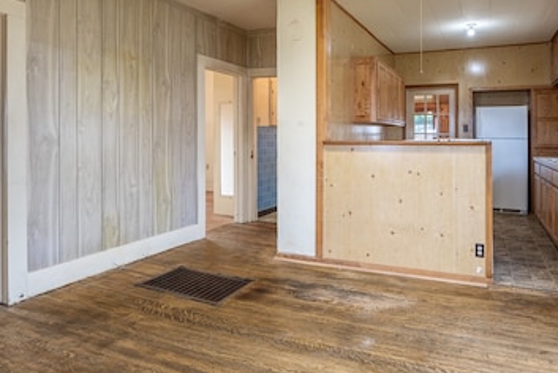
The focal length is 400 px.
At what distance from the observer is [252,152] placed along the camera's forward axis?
586 cm

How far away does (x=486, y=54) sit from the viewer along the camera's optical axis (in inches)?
242

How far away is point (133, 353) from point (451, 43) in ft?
19.6

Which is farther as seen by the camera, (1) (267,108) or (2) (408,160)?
(1) (267,108)

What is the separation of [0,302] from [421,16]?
5023mm

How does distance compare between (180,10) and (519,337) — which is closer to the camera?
(519,337)

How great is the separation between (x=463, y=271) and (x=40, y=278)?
3399mm

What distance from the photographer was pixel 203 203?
504cm

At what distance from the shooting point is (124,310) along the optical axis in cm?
304

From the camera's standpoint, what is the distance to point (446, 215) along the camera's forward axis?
3431mm

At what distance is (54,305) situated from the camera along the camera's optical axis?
3164 millimetres

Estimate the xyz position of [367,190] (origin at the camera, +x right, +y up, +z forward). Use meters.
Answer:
(0.85, -0.02, 3.75)

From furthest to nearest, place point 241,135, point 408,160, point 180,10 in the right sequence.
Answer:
point 241,135
point 180,10
point 408,160

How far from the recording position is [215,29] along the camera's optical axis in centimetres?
497

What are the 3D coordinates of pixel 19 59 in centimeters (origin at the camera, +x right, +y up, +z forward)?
(-188, 95, 306)

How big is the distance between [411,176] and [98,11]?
3.15 meters

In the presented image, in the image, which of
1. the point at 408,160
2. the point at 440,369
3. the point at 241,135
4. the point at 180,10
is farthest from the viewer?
the point at 241,135

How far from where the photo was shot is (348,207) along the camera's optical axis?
151 inches

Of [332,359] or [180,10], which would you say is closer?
[332,359]

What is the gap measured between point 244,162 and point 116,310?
10.5 ft

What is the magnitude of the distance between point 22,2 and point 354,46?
136 inches

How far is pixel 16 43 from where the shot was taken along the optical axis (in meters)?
3.04

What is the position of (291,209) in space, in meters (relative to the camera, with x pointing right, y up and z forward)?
(0.15, -0.21, 4.13)
